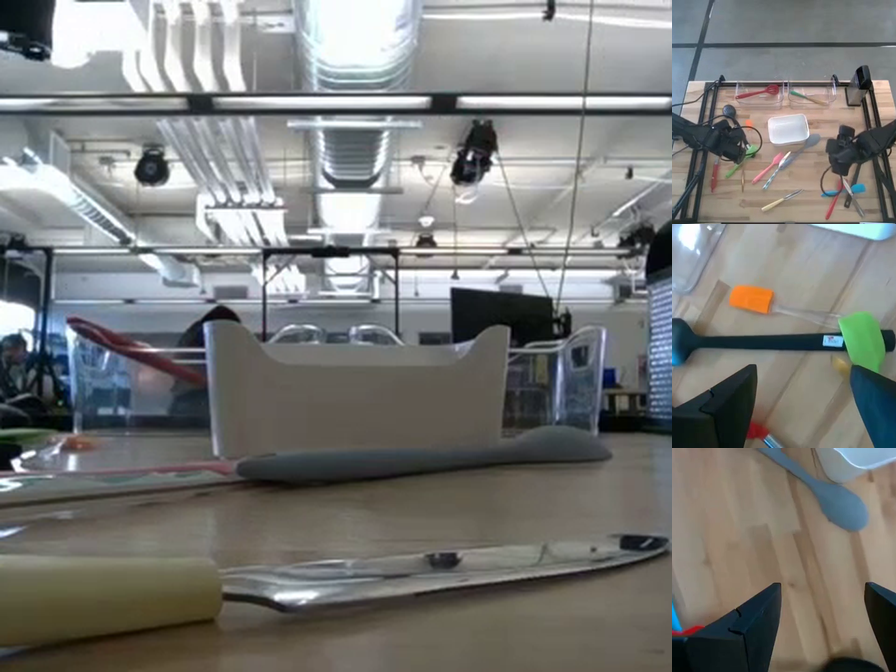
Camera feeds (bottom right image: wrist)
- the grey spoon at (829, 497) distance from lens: 0.292m
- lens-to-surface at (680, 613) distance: 0.284m
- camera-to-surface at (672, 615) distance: 0.274m
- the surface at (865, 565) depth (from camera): 0.303m
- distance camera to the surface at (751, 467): 0.283m
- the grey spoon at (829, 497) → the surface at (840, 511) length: 0.027m
